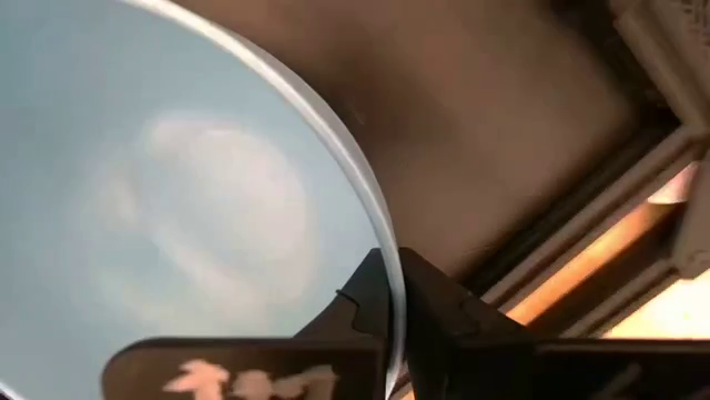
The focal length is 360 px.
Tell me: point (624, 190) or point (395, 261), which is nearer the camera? The nearer one is point (395, 261).
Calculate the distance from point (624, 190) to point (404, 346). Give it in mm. Estimated: 147 millimeters.
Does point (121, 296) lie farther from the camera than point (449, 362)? Yes
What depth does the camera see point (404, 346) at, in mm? Roughly 87 millimeters.
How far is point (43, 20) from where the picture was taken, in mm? 98 millimeters from the camera.
